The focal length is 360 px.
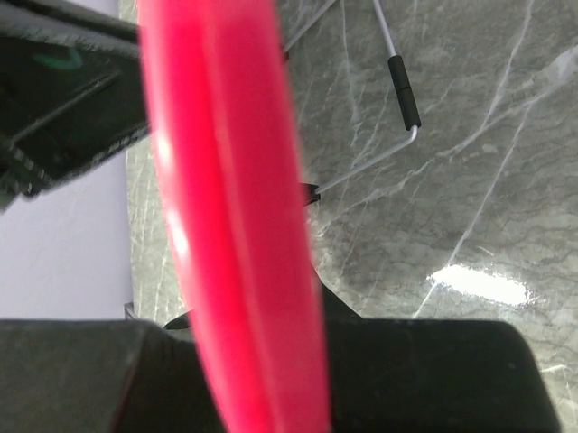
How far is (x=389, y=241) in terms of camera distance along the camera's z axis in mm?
282

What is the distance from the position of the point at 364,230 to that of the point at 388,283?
0.048 m

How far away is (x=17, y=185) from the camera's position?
140mm

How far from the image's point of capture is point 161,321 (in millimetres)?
677

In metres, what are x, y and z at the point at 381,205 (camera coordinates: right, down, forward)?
(0.068, -0.008, 0.284)

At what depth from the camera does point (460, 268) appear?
0.242 metres

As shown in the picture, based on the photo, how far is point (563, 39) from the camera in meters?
0.189

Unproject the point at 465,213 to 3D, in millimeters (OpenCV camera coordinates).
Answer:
(113, -1, 236)

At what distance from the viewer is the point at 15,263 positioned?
67.1 centimetres

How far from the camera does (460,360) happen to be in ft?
0.101

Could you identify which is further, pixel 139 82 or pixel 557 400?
pixel 557 400

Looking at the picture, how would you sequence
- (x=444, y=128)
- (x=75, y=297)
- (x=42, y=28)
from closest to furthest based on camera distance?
(x=42, y=28), (x=444, y=128), (x=75, y=297)

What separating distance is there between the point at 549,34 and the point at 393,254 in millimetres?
169

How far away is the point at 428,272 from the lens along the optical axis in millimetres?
260

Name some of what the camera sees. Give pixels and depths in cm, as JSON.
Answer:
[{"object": "black sleeve", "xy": [404, 90], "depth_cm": 25.7}]

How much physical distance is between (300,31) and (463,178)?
20.6 centimetres

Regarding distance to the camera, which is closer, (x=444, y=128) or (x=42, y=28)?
(x=42, y=28)

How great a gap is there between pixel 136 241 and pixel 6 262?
22.9cm
